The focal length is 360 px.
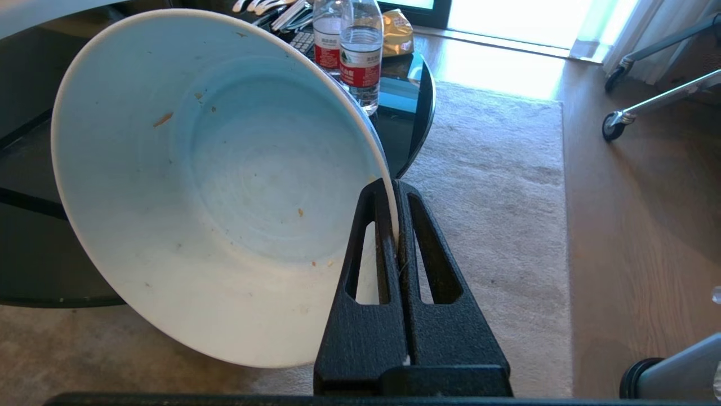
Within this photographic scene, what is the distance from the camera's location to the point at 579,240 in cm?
100.9

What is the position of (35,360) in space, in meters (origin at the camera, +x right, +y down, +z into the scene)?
(-0.697, 0.333, 0.777)

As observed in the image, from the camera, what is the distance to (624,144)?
128.8 cm

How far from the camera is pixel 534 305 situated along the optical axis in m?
0.877

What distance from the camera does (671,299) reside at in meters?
0.896

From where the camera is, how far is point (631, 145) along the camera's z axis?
1282 millimetres

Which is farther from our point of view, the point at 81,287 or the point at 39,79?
the point at 39,79

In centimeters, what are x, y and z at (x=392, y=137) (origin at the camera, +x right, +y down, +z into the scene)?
(5.1, -11.0, 59.4)

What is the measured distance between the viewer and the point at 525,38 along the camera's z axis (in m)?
1.825

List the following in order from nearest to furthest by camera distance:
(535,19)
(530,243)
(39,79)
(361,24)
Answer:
1. (361,24)
2. (39,79)
3. (530,243)
4. (535,19)

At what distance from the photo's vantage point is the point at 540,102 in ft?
4.756

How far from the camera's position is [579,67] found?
5.390 ft

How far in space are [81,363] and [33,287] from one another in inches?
20.49

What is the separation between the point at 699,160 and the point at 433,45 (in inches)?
45.81

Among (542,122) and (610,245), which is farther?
(542,122)

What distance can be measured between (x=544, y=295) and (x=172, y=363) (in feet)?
2.861

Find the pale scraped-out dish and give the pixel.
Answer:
(214,186)

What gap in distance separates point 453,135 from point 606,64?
34.12 inches
